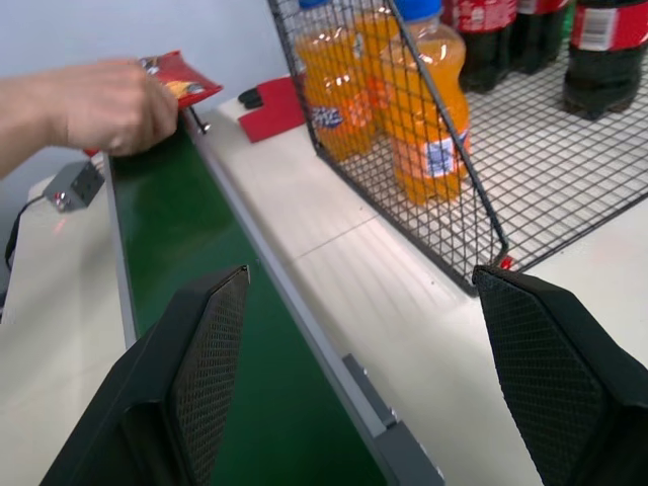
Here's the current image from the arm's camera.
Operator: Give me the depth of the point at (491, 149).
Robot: 14.7 in
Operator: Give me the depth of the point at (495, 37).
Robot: 15.2 in
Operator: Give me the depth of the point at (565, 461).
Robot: 2.7 in
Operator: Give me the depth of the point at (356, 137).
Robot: 15.3 in
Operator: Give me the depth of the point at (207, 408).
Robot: 2.8 in
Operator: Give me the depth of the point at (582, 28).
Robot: 12.6 in
